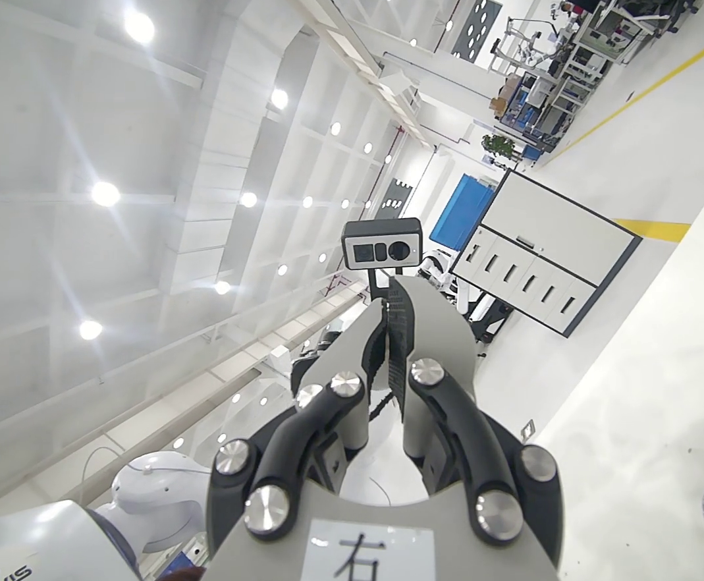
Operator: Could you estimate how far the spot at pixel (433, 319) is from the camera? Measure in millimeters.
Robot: 100 mm.
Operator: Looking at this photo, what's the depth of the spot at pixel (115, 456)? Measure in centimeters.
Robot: 347.6 cm.
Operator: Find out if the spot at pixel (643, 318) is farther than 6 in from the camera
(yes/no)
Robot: Yes.
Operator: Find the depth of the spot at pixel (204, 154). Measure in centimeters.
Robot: 334.4 cm.
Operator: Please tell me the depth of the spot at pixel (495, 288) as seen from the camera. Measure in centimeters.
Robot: 208.4 cm.
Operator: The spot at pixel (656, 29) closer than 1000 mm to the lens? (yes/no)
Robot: No.
